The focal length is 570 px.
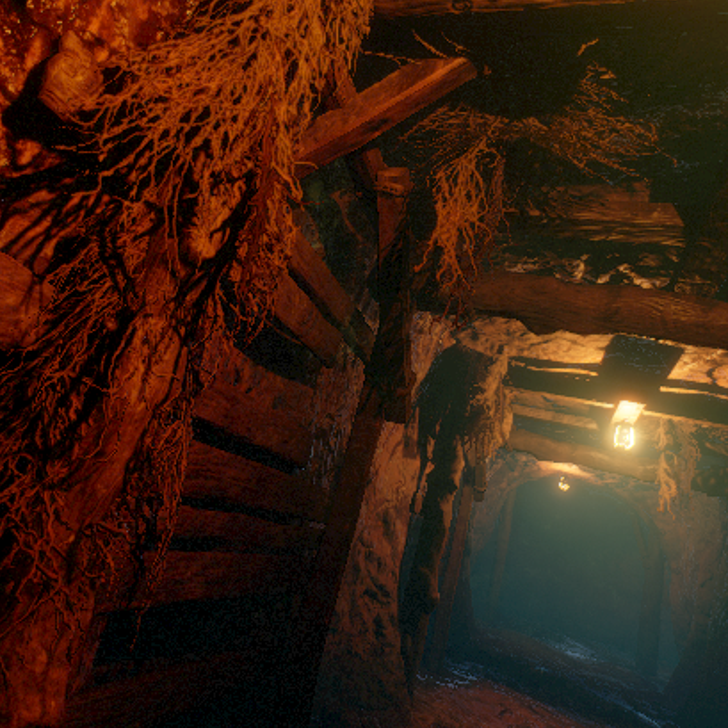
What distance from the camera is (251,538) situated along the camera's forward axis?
3.34 metres

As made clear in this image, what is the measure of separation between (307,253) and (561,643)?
706 inches

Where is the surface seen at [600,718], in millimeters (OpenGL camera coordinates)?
(3810, -5700, -10005)

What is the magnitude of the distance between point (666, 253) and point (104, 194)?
405 cm

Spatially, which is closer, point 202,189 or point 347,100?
point 202,189

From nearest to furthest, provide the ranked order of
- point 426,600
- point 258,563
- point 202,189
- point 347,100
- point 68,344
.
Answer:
point 68,344 < point 202,189 < point 347,100 < point 258,563 < point 426,600

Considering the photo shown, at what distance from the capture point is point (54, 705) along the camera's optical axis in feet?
5.06

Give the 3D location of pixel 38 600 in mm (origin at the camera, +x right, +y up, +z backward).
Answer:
(-878, -629, -1549)

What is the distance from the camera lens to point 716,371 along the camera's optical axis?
22.2ft

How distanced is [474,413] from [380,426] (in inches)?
149

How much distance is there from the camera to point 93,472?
1640 mm

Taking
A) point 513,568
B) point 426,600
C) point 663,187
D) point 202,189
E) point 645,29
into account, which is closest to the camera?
point 202,189

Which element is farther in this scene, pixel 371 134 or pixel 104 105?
pixel 371 134

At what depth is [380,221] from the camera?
357 centimetres

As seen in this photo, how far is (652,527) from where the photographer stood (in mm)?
16854

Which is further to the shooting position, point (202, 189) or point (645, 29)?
point (645, 29)

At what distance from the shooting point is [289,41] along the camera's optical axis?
2.00 m

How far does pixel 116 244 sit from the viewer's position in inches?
71.9

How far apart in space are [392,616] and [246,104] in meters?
6.52

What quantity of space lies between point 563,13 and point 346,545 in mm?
3416

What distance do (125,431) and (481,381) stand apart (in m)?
6.33

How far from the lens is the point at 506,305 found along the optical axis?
445 cm

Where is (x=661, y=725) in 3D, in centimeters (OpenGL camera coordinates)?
(514, -624, -1079)
